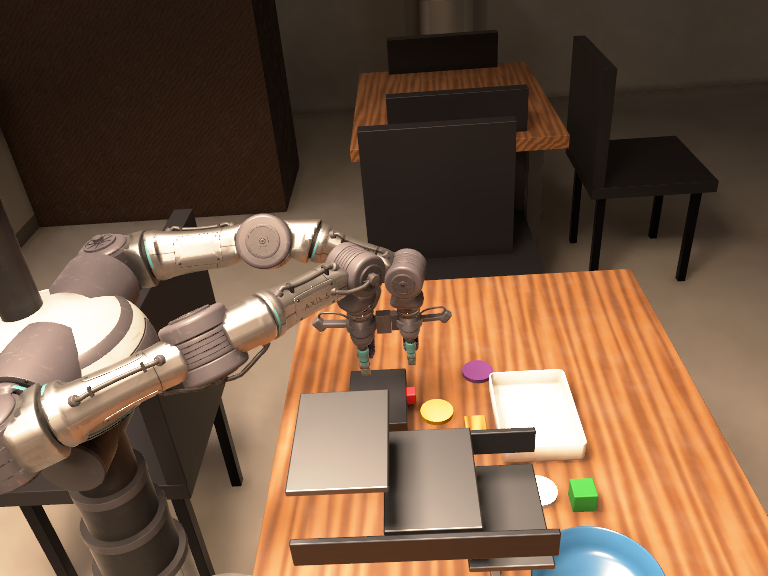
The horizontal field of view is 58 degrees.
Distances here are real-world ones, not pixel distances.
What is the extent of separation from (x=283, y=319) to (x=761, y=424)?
6.005 feet

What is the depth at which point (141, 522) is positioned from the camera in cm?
106.6

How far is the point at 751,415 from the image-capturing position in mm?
2132

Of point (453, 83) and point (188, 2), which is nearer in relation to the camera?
point (453, 83)

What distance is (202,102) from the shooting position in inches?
127.36

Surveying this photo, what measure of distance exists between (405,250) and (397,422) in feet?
0.930

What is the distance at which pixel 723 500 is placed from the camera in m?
0.995

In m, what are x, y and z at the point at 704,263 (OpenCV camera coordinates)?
(1.325, -0.101, 2.861)

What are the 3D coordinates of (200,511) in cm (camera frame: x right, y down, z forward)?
(-52.4, 63.8, 197.7)

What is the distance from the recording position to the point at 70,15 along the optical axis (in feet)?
9.931

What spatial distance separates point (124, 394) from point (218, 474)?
55.52 inches

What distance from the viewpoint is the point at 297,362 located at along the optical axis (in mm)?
1331

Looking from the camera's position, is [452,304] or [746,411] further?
[746,411]

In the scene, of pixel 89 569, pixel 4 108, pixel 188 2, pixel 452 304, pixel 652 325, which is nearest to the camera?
pixel 652 325

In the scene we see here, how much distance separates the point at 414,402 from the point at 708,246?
2.263 m

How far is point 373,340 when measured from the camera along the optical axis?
3.376ft

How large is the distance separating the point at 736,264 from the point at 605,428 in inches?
80.69

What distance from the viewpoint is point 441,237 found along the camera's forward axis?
7.023 ft

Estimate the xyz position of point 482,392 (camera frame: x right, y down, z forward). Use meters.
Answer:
(0.174, 0.185, 1.222)

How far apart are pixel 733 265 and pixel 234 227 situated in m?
2.431

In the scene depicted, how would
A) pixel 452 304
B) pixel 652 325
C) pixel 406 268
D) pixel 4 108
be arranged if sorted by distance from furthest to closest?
1. pixel 4 108
2. pixel 452 304
3. pixel 652 325
4. pixel 406 268

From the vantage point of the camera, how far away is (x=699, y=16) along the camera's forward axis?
4.432 m

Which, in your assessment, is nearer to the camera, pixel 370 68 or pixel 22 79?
pixel 22 79
